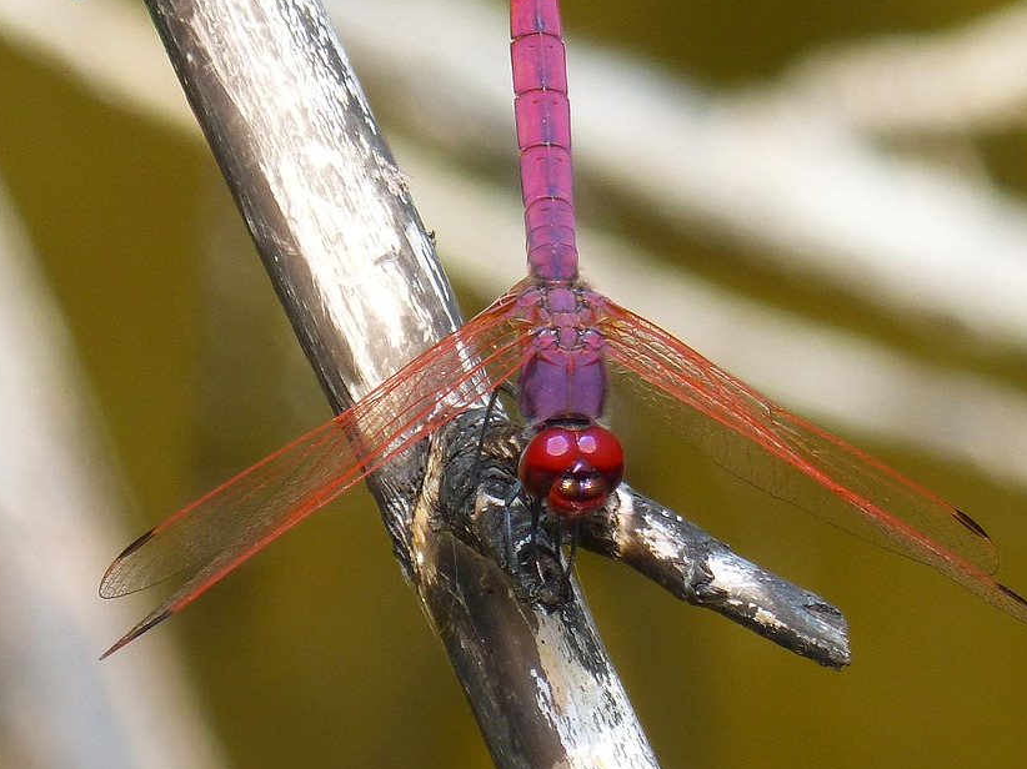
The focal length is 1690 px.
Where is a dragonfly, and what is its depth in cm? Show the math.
Pixel: (555, 391)
Opposite edges: (140, 538), (985, 532)
Apparent size = sqrt((985 - 140)^2 + (538 - 532)^2) = 845 px
Real size: about 4.6 cm
Distance from the camera = focal length * real size / apparent size = 1690 * 4.6 / 845 = 9.2 cm
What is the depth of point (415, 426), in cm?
7.6
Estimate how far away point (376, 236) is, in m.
0.076
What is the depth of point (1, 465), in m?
0.128
